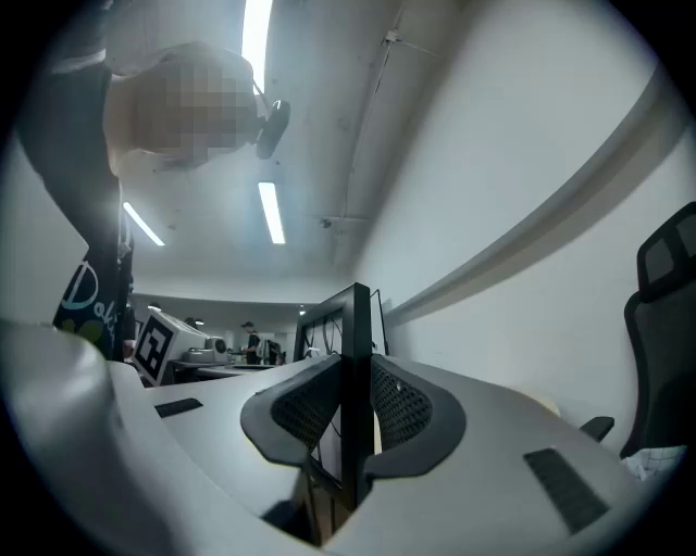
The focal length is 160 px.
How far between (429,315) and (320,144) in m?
2.150

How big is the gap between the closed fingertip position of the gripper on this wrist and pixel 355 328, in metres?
0.021

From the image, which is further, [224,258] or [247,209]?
[224,258]

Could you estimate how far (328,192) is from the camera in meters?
2.135

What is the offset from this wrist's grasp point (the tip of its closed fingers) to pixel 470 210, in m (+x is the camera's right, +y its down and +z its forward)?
(0.687, -0.439, 0.666)

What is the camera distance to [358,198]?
2199mm

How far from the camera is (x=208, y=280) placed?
310.2 cm

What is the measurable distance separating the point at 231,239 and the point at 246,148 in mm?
1872

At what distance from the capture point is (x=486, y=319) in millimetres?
802

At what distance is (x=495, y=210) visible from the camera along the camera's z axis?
617mm

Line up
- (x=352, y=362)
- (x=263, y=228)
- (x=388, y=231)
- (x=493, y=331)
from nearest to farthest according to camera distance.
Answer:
(x=352, y=362) < (x=493, y=331) < (x=388, y=231) < (x=263, y=228)

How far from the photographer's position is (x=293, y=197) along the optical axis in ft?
7.056

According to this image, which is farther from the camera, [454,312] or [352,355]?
[454,312]

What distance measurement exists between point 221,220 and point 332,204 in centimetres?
199.2

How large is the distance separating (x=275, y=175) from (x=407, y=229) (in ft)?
5.879

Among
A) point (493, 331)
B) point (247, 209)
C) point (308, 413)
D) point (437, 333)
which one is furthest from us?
point (247, 209)

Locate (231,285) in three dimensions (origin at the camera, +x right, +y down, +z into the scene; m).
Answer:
(-2.640, 0.155, 3.179)

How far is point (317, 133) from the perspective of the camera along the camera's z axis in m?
1.461

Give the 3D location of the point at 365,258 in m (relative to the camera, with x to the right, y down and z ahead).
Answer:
(0.257, -0.314, 2.676)

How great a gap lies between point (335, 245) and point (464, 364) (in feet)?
9.122

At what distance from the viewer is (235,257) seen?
10.737 ft

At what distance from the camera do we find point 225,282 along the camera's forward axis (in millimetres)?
3172

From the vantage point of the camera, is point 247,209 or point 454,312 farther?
point 247,209

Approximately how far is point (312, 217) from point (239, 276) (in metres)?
2.212

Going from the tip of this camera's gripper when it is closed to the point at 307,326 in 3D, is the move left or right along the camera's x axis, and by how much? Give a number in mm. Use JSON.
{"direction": "left", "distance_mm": 39}

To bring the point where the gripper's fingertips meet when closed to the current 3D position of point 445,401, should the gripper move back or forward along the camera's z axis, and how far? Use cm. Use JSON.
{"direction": "back", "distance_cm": 5.4}

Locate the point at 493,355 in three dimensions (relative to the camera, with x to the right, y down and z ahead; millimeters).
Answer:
(828, 451, 721)
